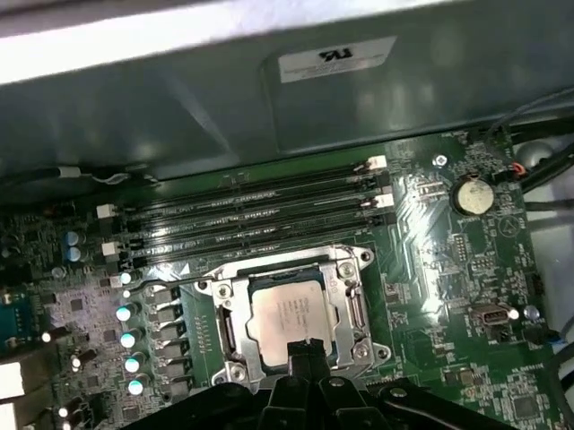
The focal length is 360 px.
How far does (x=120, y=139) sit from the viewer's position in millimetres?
129

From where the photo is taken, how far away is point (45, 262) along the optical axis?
0.674 ft

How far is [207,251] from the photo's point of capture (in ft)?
0.666

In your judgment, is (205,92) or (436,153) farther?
(436,153)

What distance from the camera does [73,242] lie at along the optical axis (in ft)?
0.646

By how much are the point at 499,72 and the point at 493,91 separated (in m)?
0.027

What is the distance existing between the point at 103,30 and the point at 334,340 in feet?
0.586

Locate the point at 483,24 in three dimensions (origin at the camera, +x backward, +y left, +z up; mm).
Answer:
(-86, -48, 47)

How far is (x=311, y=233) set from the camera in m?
0.202

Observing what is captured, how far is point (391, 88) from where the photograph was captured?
0.405ft

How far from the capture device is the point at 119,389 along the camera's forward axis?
0.665ft

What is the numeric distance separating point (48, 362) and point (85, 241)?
7.0 cm

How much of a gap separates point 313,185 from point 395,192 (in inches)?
1.88

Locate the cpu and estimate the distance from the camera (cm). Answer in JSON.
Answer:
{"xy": [289, 312], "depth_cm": 19.5}

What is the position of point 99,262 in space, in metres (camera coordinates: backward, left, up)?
(-0.205, 0.108, -0.025)

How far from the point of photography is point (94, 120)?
0.105 metres

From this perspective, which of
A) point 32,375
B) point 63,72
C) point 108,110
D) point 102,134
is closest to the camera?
point 63,72

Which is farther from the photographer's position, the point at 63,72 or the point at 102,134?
the point at 102,134
